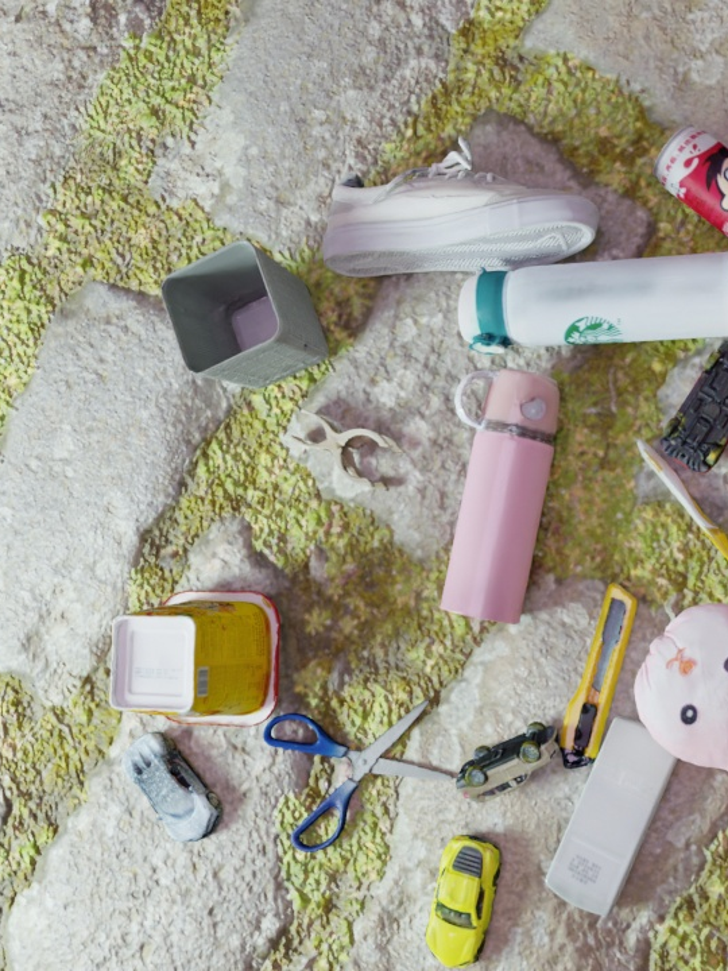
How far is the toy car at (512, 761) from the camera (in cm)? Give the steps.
Edge pixels: (455, 784), (555, 740)
Physical span ≈ 8.6 cm
Span in the image = √((555 − 455)² + (784 − 740)²) = 109 px
Focal length ≈ 1240 px
Depth = focal length × physical span ÷ span in the image = 1240 × 8.6 ÷ 109 = 97.8 cm
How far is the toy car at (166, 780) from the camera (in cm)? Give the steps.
Edge pixels: (136, 740), (207, 834)
Physical span ≈ 10.2 cm
Span in the image = √((207 − 136)² + (834 − 740)²) = 118 px
Depth = focal length × physical span ÷ span in the image = 1240 × 10.2 ÷ 118 = 107.2 cm
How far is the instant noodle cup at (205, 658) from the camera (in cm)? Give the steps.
Edge pixels: (111, 658), (278, 658)
Physical span ≈ 13.8 cm
Span in the image = 278 − 111 = 167 px
Depth = focal length × physical span ÷ span in the image = 1240 × 13.8 ÷ 167 = 102.5 cm
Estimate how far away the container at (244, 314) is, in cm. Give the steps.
Edge pixels: (214, 252), (272, 383)
Physical span ≈ 12.1 cm
Span in the image = √((272 − 214)² + (383 − 252)²) = 143 px
Depth = focal length × physical span ÷ span in the image = 1240 × 12.1 ÷ 143 = 104.9 cm
